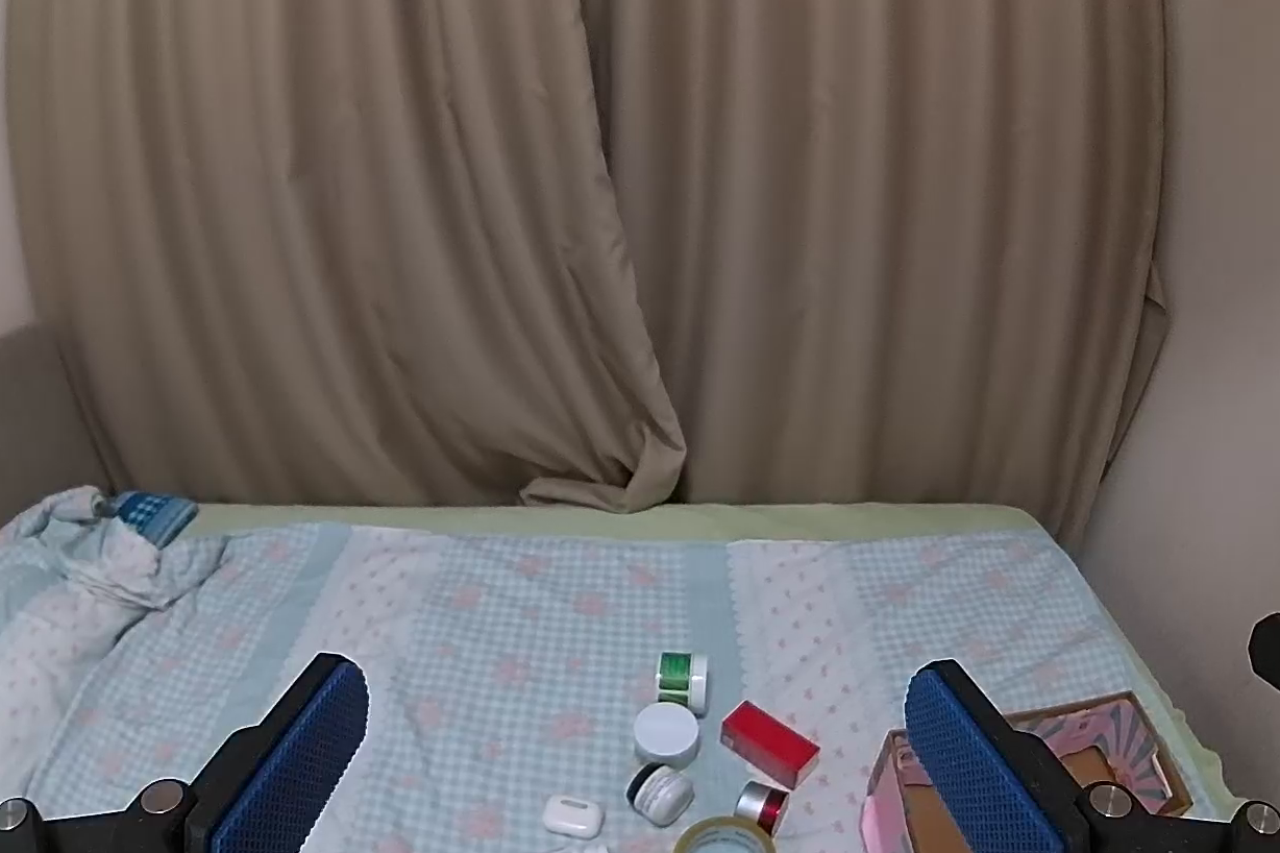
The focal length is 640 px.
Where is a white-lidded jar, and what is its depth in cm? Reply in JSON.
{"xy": [666, 736], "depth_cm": 67.7}
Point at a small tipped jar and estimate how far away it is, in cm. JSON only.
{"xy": [661, 794], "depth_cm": 60.7}
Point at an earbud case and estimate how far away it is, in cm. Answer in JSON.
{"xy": [574, 814], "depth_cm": 62.0}
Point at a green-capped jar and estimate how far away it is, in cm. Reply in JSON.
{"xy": [682, 674], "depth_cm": 72.3}
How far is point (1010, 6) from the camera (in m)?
0.626
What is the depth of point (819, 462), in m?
1.066
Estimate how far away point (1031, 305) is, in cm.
86.8
